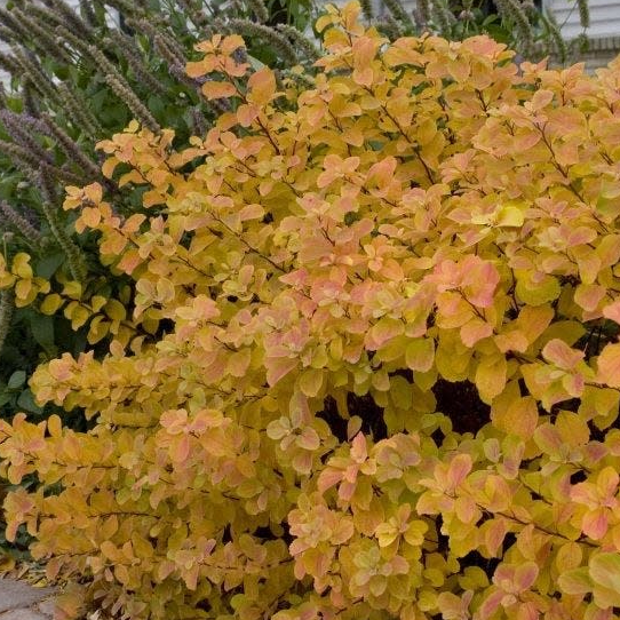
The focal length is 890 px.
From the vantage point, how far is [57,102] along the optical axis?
8.54 feet

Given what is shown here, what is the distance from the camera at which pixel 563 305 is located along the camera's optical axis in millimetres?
1566

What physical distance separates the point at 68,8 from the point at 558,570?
2.20 meters

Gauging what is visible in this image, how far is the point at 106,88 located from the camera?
9.12 ft

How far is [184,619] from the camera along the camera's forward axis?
203 centimetres

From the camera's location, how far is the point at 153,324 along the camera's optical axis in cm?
238

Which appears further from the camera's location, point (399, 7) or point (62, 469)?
point (399, 7)

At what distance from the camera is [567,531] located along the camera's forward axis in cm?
133

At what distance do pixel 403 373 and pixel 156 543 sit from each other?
0.81m

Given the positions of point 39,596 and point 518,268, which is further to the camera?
point 39,596

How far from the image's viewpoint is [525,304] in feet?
4.96

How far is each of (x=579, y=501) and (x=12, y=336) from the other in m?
2.10

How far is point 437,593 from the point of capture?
166cm

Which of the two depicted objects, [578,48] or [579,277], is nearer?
[579,277]

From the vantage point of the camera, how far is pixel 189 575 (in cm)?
171

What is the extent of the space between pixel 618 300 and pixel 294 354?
0.53m

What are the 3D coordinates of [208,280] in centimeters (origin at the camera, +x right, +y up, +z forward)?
(-24, 7, 208)

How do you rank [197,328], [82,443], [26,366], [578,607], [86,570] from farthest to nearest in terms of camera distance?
[26,366]
[86,570]
[82,443]
[197,328]
[578,607]

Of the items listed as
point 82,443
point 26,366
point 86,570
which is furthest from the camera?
point 26,366

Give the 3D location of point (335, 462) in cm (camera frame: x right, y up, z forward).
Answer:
(4, -26, 149)

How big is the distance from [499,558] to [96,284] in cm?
144

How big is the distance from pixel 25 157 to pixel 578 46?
6.18 feet

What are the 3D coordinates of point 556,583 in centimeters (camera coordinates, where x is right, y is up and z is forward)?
(38, -42, 135)
